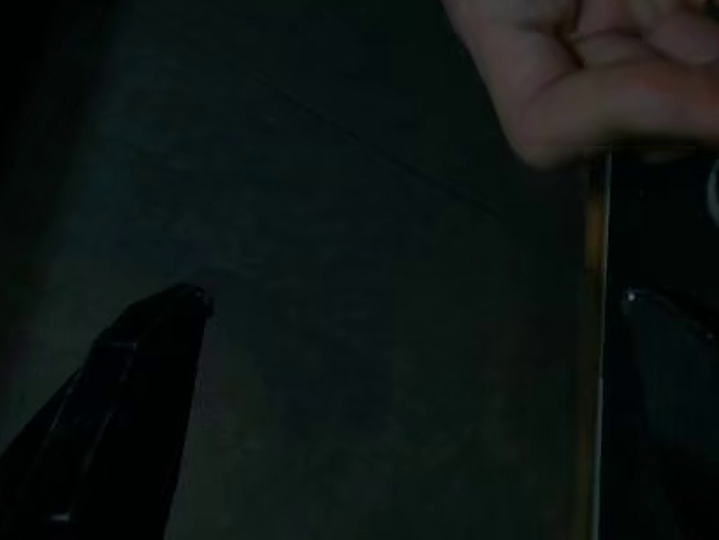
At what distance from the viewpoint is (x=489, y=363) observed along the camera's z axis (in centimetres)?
70.8

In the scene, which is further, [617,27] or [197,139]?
[197,139]

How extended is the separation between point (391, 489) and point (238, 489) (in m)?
0.15

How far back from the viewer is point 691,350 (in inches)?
3.56

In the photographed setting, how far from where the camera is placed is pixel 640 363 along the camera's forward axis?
0.11m

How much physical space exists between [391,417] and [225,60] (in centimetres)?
32.4

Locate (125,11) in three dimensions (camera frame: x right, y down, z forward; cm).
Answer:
(-16.7, -18.4, 49.7)

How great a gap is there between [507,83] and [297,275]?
1.334 ft

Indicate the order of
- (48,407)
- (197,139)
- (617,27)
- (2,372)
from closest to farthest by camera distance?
(48,407), (617,27), (2,372), (197,139)

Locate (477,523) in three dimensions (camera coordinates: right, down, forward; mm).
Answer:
(109, 232, 671)

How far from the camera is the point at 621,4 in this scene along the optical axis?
0.18m

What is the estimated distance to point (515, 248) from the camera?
2.458 feet

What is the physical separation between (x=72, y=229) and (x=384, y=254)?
0.27 metres

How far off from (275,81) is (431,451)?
348mm

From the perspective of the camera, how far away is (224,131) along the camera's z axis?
0.54 m

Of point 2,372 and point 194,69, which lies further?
point 194,69

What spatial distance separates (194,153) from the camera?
518mm

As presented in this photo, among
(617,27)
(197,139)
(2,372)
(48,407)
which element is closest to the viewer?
(48,407)

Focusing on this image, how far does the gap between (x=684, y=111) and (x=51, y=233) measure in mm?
394

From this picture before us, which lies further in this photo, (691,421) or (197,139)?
(197,139)

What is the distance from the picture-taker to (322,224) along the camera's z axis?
1.936 feet

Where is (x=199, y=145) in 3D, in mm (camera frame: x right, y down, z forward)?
(-118, -93, 522)

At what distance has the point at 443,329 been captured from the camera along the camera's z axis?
2.200 feet
